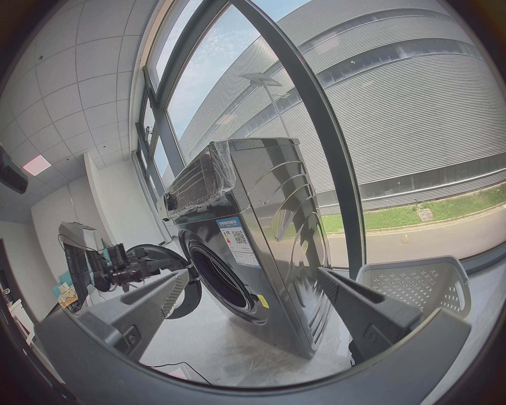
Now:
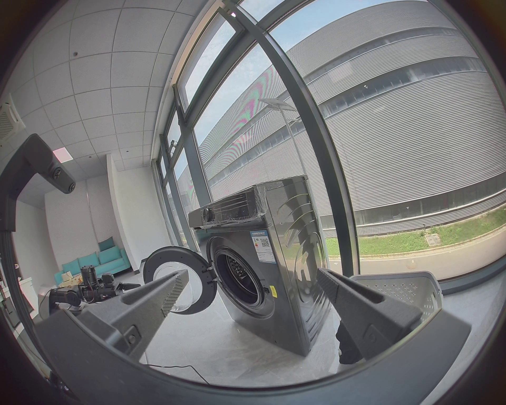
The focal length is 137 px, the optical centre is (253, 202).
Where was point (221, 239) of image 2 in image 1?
[188, 233]
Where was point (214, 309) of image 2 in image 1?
[205, 308]
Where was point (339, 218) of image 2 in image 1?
[344, 194]
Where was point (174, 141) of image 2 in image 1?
[149, 128]
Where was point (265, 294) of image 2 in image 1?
[254, 301]
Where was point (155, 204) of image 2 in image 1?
[141, 198]
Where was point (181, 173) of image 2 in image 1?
[162, 163]
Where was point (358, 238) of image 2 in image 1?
[363, 215]
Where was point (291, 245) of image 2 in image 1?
[284, 234]
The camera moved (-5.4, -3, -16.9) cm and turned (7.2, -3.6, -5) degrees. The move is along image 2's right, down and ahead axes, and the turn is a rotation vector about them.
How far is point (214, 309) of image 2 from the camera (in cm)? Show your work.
Match in image 1: (205, 308)
Lens distortion: too large to triangulate
Depth by eye ≈ 101.0 cm
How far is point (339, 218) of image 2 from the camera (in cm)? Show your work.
Match in image 1: (344, 194)
Lens distortion: too large to triangulate
Depth by eye ≈ 64.3 cm
